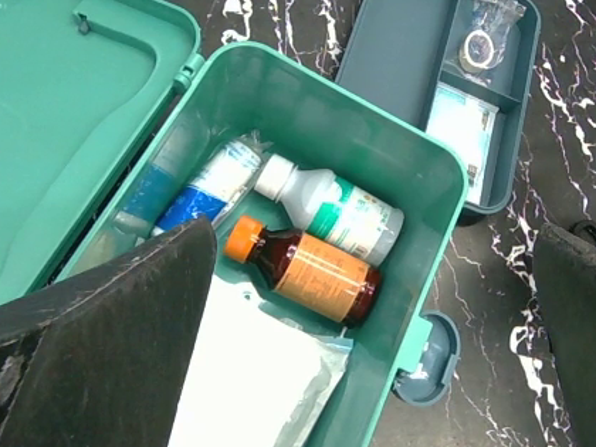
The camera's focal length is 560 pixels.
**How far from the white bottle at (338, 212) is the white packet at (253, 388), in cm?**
12.1 cm.

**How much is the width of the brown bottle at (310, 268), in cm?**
4.0 cm.

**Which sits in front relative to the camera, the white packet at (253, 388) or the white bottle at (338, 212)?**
The white packet.

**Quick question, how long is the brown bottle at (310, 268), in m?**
0.101 m.

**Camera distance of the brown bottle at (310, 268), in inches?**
13.7 in.

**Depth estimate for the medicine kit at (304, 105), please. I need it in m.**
0.333 m.

